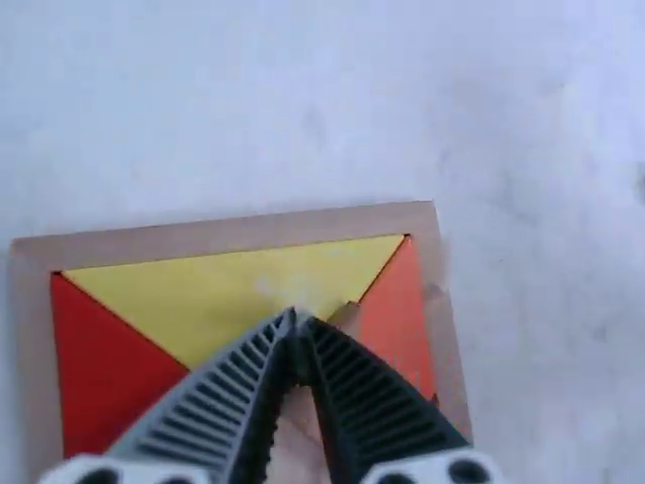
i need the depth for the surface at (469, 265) 152 millimeters.
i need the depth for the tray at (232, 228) 128 millimeters.
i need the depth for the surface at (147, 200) 135 millimeters.
